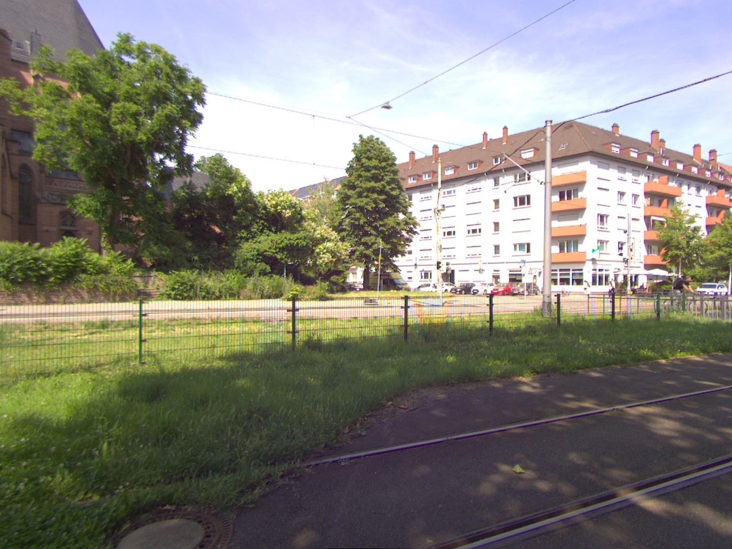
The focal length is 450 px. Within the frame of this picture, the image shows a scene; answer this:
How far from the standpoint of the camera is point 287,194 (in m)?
33.4

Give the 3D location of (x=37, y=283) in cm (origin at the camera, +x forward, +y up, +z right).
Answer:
(2411, -49, -1756)

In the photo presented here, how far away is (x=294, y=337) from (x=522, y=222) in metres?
50.8

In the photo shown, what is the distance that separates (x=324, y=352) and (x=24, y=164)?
141ft

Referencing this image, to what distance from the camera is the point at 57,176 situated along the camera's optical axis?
40.2 metres

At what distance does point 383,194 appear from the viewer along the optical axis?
45.4m

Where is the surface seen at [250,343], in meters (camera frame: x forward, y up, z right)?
(9.10, -1.34, -2.33)

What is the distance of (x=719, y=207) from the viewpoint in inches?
2575

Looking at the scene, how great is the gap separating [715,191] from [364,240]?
5449 cm

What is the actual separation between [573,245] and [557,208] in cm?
453

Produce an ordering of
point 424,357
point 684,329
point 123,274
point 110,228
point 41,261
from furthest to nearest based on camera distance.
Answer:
1. point 110,228
2. point 123,274
3. point 41,261
4. point 684,329
5. point 424,357

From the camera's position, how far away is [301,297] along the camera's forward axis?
31.6 meters

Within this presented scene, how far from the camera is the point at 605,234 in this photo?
52.2 metres

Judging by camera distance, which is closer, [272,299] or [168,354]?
[168,354]

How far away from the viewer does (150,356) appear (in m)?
7.70

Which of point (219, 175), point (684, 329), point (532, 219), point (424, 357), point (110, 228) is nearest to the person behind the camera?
point (424, 357)

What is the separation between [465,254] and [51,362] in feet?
190

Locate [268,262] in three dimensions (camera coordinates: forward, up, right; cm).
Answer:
(3621, 95, -786)

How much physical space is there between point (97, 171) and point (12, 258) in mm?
9430

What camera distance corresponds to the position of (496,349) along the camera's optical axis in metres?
8.72

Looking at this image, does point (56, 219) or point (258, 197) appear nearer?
point (258, 197)

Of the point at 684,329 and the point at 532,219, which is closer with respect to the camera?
the point at 684,329

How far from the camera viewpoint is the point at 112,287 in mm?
26294
